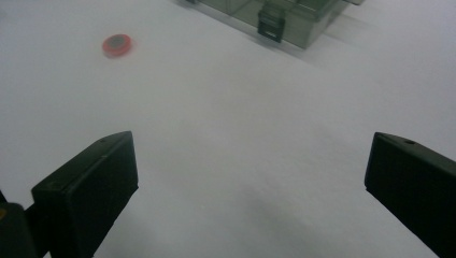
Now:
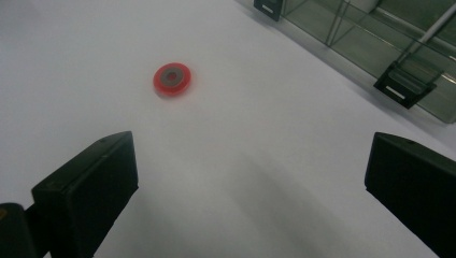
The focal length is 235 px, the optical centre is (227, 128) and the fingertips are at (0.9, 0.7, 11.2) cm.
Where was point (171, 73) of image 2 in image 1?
[117, 40]
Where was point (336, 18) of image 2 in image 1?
out of view
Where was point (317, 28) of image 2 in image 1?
[219, 5]
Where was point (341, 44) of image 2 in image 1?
[239, 13]
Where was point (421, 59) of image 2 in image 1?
[272, 4]
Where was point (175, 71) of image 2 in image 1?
[120, 38]
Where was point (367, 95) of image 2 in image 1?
[256, 40]
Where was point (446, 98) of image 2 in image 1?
[298, 30]
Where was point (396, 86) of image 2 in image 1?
[268, 28]
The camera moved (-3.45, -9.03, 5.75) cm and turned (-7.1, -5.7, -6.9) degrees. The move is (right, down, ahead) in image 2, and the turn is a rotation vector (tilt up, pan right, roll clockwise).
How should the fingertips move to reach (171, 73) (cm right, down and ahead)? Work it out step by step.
Match in image 1: (117, 40)
Lens distortion: small
Corrected for the turn = (117, 40) rotated by (7.1, 5.7, 6.9) degrees = (152, -2)
Parallax in y = -2 - 73 = -75 px
Pixels from centre = -2 - 128 = -130 px
Depth = (focal length * move down - pixels from centre * move ahead) / parallax = (235 * (-9.03) - (-130) * 5.75) / (-75) = (-2122.05 - (-747.5)) / (-75) = -1374.55 / (-75) = 18.3 cm
Right of the camera = (x - centre x) * depth / focal length = (171 - 227) * 18.3 / 235 = -4.4 cm
Down from the camera = (y - centre y) * depth / focal length = (73 - 128) * 18.3 / 235 = -4.3 cm
From the fingertips = (right, down, depth) - fingertips = (-4.4, -4.3, 18.3) - (0.9, 0.7, 11.2) = (-5.3, -5.0, 7.1) cm
Would the fingertips close on that exact spot? no
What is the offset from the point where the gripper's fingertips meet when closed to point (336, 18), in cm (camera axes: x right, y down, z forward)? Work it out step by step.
Match in image 1: out of view, so can't triangulate
Estimated depth ~ 15.9 cm
Right of the camera = (x - centre x) * depth / focal length = (336 - 227) * 15.9 / 235 = 7.4 cm
Down from the camera = (y - centre y) * depth / focal length = (18 - 128) * 15.9 / 235 = -7.4 cm
From the fingertips = (right, down, depth) - fingertips = (7.4, -7.4, 15.9) - (0.9, 0.7, 11.2) = (6.5, -8.1, 4.7) cm
Would the fingertips close on that exact spot? no
